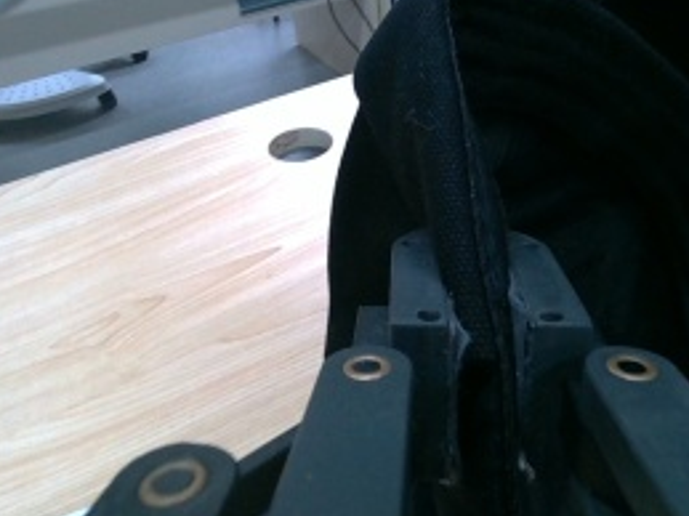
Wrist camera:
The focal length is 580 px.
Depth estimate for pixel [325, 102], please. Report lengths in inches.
19.4 in
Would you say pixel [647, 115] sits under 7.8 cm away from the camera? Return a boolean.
False
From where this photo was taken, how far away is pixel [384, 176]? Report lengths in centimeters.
15.2 cm
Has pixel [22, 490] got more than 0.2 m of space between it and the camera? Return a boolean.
True
